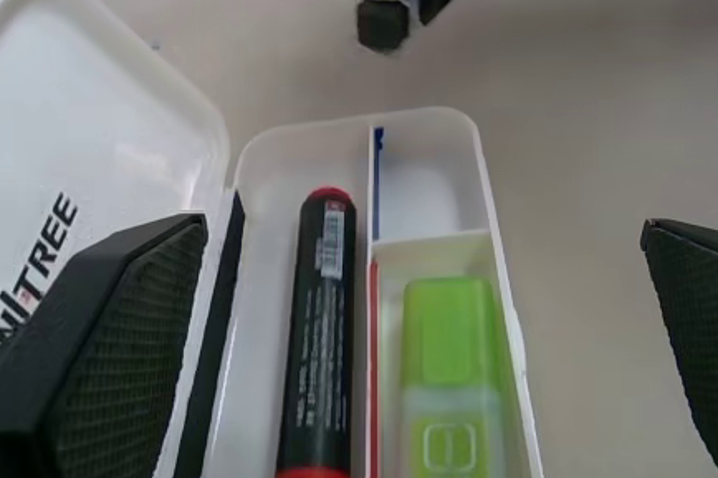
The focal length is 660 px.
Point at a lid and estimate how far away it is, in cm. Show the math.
Position in the image: (447, 313)
Opposite edges: (404, 333), (495, 333)
Size in the image = 495 - 404 = 91 px
Physical size ≈ 2.5 cm
Depth = focal length × physical size / size in the image = 660 × 2.5 / 91 = 18.1 cm
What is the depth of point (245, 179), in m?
0.238
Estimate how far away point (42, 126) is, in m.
0.172
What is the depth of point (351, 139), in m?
0.249
